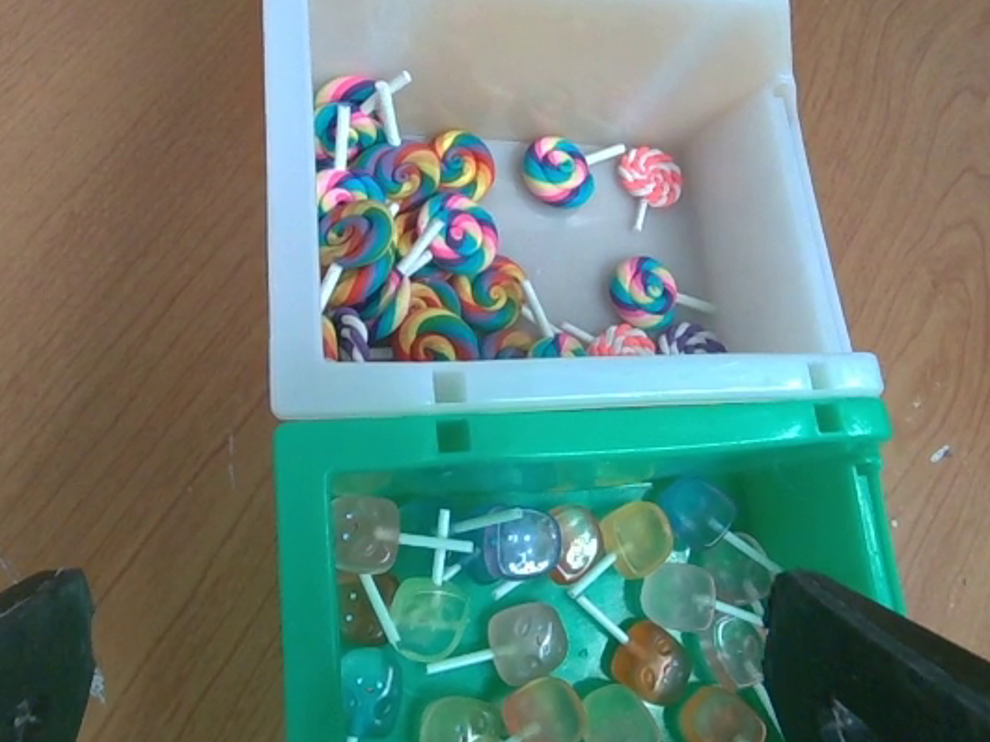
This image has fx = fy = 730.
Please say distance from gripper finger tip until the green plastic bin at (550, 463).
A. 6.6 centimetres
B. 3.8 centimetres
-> A
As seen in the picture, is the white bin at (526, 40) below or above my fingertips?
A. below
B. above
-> B
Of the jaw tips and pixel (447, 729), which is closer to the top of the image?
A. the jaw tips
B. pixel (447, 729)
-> A
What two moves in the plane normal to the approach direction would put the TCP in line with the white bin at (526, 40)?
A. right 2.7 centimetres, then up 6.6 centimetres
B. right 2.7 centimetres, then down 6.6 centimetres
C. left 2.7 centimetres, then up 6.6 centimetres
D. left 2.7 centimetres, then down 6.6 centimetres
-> A
